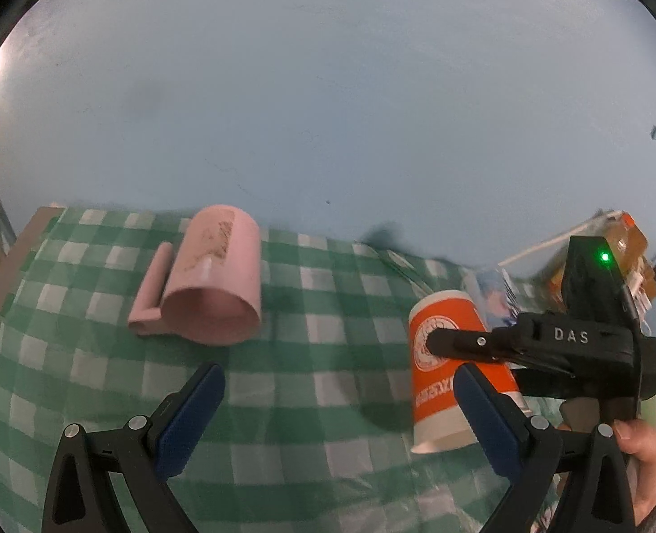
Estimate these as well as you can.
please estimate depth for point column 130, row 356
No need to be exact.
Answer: I'd say 17 cm.
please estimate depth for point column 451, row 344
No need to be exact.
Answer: I'd say 17 cm.
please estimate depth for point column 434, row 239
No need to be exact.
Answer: I'd say 37 cm.
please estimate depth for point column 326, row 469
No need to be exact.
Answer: I'd say 16 cm.
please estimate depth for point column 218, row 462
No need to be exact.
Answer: I'd say 14 cm.
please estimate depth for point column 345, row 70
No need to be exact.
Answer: I'd say 20 cm.
